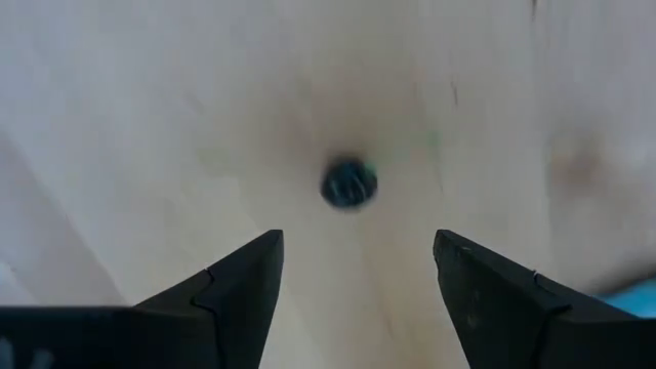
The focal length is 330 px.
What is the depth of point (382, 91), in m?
0.153
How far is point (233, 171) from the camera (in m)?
0.168
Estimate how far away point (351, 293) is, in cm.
19.3
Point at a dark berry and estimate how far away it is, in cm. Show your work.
Position in the image: (349, 185)
Endpoints: (321, 182), (377, 182)
Size in the image = 377 - 321 = 56 px
Actual size ~ 2.8 cm
Distance from the camera = focal length * actual size / size in the image = 330 * 2.8 / 56 = 16.5 cm
